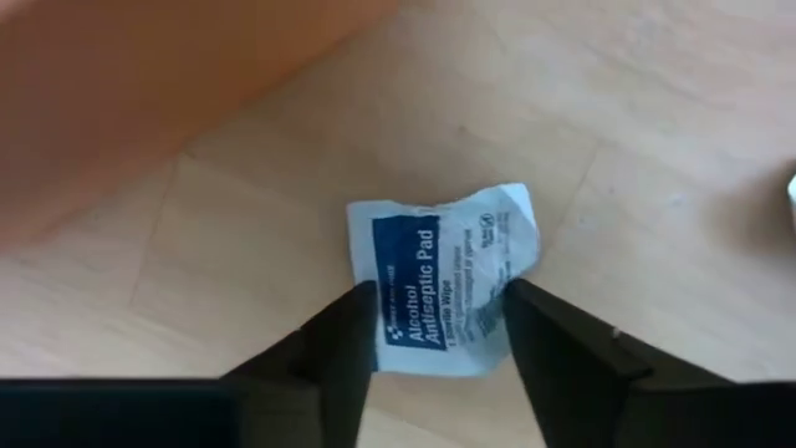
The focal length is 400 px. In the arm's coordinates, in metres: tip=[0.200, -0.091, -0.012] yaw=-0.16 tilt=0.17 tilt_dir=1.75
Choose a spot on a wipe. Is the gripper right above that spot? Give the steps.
Wipe: pixel (444, 296)
Going straight down, the gripper lands at: (438, 294)
Error right in the image ≈ 0.001 m
Error up in the image ≈ 0.005 m
Image right, in the arm's axes = (cos(yaw), sin(yaw)) = (cos(-0.16), sin(-0.16)) = (0.987, -0.159)
Image up, in the arm's axes = (-sin(yaw), cos(yaw)) = (0.159, 0.987)
Move = error right × image right + error up × image up = 0.001 × (0.987, -0.159) + 0.005 × (0.159, 0.987) = (0.002, 0.005) m
New position = tip + move = (0.200, -0.091) + (0.002, 0.005) = (0.202, -0.086) m
Distance to move = √(0.002² + 0.005²) = 0.005 m
Lined up (within 0.02 m)? 0.005 < 0.02, so yes
